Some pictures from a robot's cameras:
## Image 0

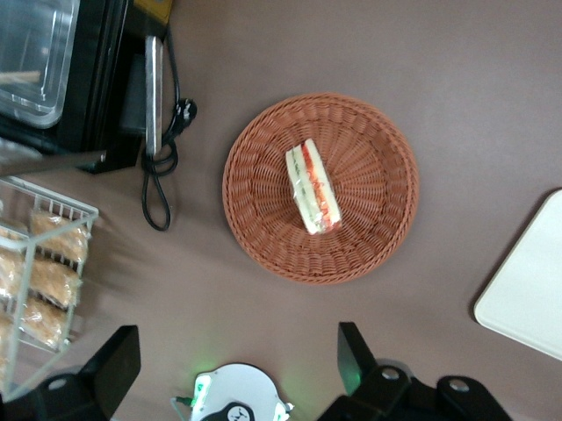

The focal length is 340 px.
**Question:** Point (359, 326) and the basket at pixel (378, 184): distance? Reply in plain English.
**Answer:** Approximately 26.7 centimeters.

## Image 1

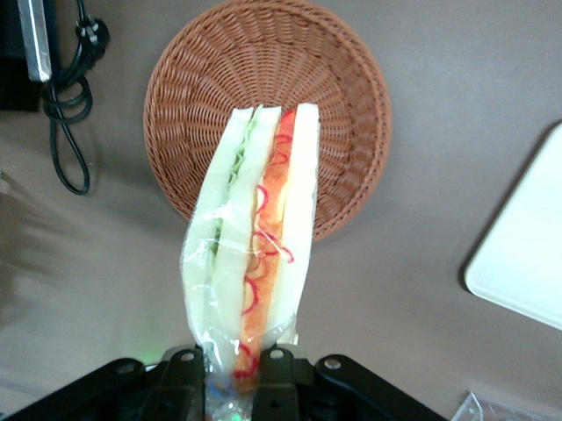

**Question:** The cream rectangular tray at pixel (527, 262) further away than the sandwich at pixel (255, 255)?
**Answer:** Yes.

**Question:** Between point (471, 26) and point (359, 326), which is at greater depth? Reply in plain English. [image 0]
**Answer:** Point (359, 326) is more distant.

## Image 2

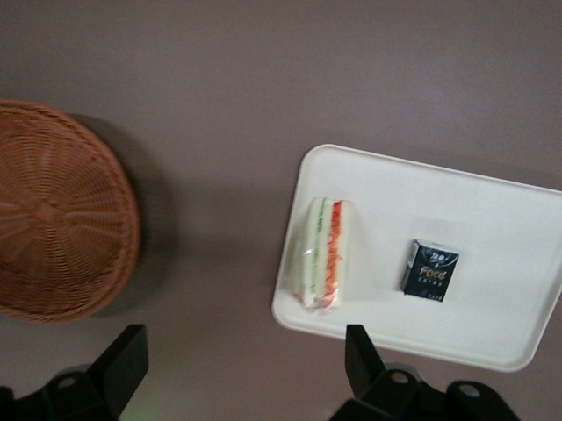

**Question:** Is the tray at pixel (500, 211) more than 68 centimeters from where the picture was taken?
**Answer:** No.

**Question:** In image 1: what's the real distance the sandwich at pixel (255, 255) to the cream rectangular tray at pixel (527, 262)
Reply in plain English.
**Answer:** They're about 49.8 centimeters apart.

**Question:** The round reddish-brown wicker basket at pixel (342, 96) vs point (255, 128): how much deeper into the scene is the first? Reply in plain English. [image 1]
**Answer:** Just about 24.6 centimeters.

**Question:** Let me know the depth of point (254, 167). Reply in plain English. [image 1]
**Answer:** I'd say 15.9 centimeters.

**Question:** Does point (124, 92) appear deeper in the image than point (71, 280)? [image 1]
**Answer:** No.

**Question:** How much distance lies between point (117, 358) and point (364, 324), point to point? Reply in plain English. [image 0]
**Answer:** Best guess: 56.2 centimeters.

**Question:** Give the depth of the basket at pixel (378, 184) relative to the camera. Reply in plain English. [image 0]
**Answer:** The camera is 54.2 centimeters from the basket at pixel (378, 184).

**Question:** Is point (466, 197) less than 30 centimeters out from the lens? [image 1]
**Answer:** No.

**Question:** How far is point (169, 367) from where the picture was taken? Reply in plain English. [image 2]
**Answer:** Approximately 53.0 centimeters.

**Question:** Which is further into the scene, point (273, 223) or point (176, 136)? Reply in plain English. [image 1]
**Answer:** Point (176, 136), I'd say.

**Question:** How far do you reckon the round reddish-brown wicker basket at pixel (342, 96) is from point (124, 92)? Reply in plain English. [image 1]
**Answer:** Straight line: 28.9 centimeters.

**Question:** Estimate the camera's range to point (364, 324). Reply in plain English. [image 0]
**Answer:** Point (364, 324) sits about 62.2 centimeters away.

